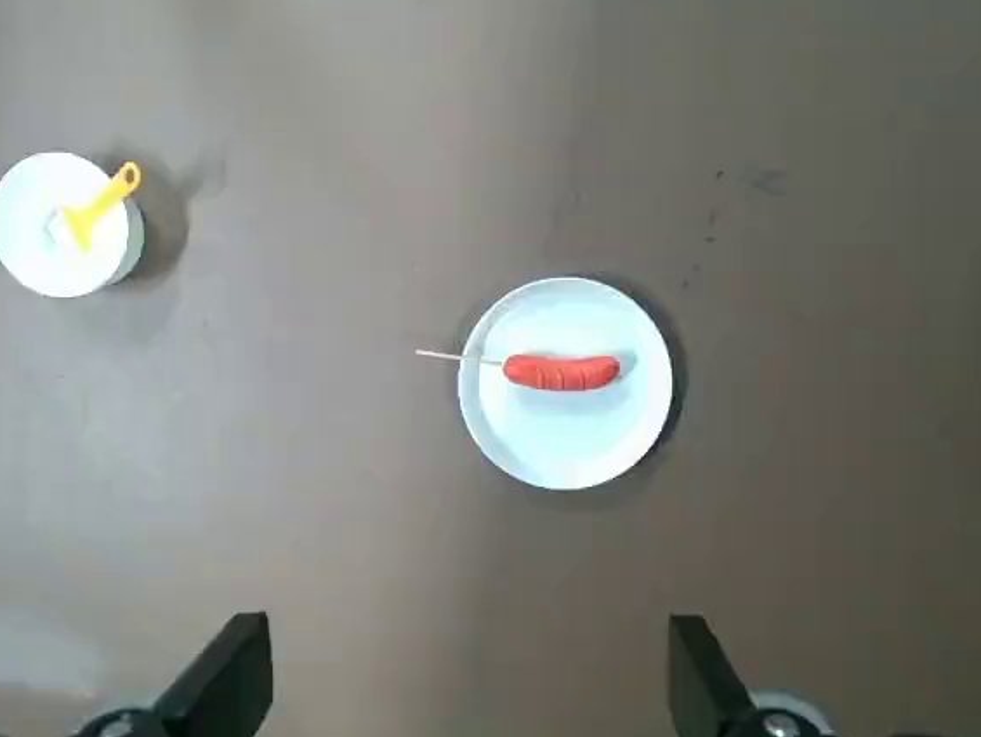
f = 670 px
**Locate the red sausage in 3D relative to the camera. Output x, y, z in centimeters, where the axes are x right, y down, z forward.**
(2.2, -1.1, 56.8)

